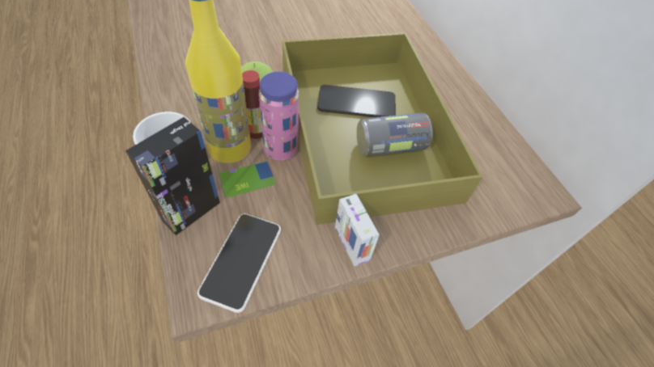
Which is closest to the camera between the phone seen at (356, 101) and the card seen at (247, 179)?
A: the phone B: the card
Answer:
B
camera to the jar seen at (279, 115) distance pls
A: 38cm B: 15cm C: 61cm D: 24cm
Answer:
C
distance from the card seen at (247, 179) to the bottle seen at (216, 79)?
A: 19cm B: 9cm C: 79cm D: 39cm
Answer:
A
